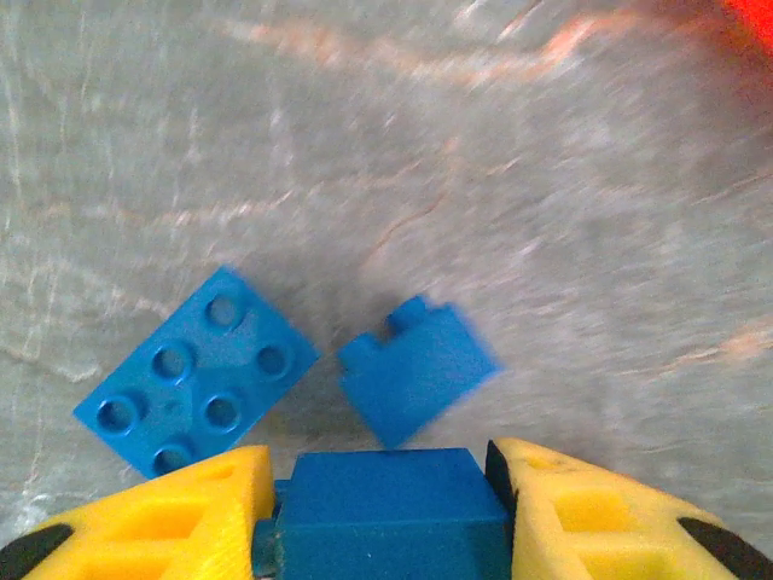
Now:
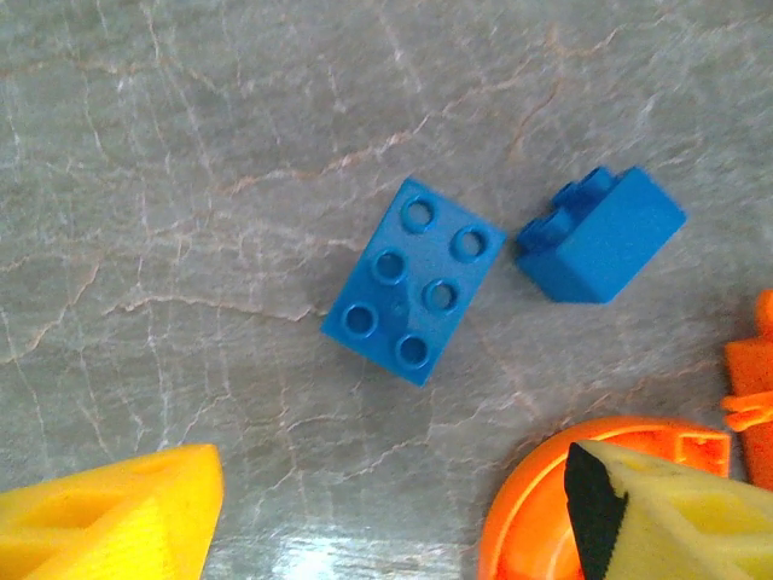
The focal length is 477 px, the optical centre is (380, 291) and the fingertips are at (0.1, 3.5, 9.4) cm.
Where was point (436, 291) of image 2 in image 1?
[217, 403]
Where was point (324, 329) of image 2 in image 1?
[76, 412]
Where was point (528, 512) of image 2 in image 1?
out of view
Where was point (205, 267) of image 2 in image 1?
out of view
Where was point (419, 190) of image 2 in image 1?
[234, 283]
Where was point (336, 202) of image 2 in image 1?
[159, 259]
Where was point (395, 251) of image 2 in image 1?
[181, 348]
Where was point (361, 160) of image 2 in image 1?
[201, 220]
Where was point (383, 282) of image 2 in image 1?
[158, 379]
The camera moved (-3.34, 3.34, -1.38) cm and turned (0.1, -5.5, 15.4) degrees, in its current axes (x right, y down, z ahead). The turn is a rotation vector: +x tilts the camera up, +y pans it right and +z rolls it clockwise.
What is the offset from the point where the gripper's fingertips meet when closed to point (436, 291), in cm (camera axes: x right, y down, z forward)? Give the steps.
In image 1: (217, 403)
Lens distortion: small
Without the rotation = (217, 403) rotated by (-0.1, 5.5, -15.4) degrees = (300, 433)
Parallax in y = 433 − 291 = 142 px
Pixels from centre = 433 − 291 = 142 px
Depth = (focal length × move down − pixels from centre × move ahead) / parallax = (477 × 3.34 − 142 × (-1.38)) / 142 = (1593.18 − (-195.96)) / 142 = 1789.14 / 142 = 12.6 cm
Right of the camera = (x − centre x) × depth / focal length = (436 − 380) × 12.6 / 477 = 1.5 cm
Down from the camera = (y − centre y) × depth / focal length = (291 − 291) × 12.6 / 477 = 0.0 cm
From the fingertips = (right, down, depth) − fingertips = (1.5, 0.0, 12.6) − (0.1, 3.5, 9.4) = (1.4, -3.5, 3.2) cm
Between the fingers? no
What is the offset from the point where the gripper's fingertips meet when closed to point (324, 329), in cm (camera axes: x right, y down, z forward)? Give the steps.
In image 1: (76, 412)
Lens distortion: small
Without the rotation = (76, 412) rotated by (-0.1, 5.5, -15.4) degrees = (176, 474)
Parallax in x = 176 − 324 = -148 px
Pixels from centre = 176 − 380 = -204 px
Depth = (focal length × move right − pixels from centre × move ahead) / parallax = (477 × (-3.34) − (-204) × (-1.38)) / (-148) = (-1593.18 − 281.52) / (-148) = -1874.7 / (-148) = 12.7 cm
Right of the camera = (x − centre x) × depth / focal length = (324 − 380) × 12.7 / 477 = -1.5 cm
Down from the camera = (y − centre y) × depth / focal length = (329 − 291) × 12.7 / 477 = 1.0 cm
From the fingertips = (right, down, depth) − fingertips = (-1.5, 1.0, 12.7) − (0.1, 3.5, 9.4) = (-1.6, -2.5, 3.3) cm
Between the fingers? no
